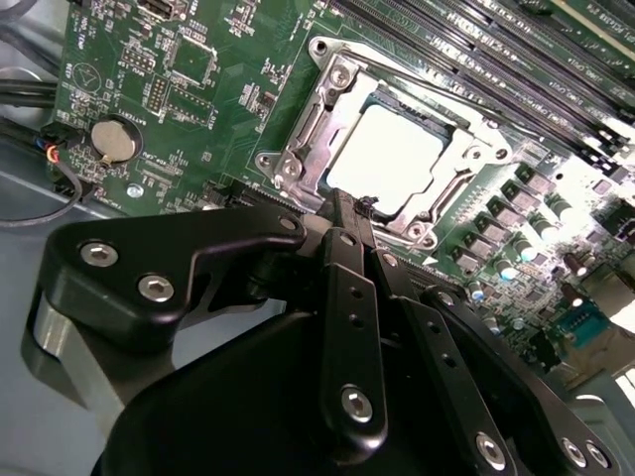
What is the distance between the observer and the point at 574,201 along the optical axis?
7.53 inches

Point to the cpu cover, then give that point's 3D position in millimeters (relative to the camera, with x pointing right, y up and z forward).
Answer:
[308,135], at (-4, 44, 173)

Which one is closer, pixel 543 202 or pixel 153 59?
pixel 153 59

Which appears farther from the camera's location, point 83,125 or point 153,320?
point 83,125

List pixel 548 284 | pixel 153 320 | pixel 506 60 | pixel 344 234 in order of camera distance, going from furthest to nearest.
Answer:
pixel 548 284, pixel 506 60, pixel 344 234, pixel 153 320

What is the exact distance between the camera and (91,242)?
0.072 meters

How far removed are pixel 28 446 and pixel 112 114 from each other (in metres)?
0.134

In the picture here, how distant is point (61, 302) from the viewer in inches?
2.66

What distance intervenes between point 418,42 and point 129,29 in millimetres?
117

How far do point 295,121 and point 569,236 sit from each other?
152mm

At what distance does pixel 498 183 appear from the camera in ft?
0.616

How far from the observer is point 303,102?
0.562 ft

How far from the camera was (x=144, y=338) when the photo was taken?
6.7 centimetres

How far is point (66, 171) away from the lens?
0.582 feet

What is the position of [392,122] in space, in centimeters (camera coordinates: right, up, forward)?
(3.2, 4.8, 16.6)

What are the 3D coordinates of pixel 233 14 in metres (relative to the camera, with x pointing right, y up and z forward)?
(-0.033, 0.088, 0.154)

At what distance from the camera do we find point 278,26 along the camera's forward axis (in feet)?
0.511

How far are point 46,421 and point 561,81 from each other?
0.225 meters
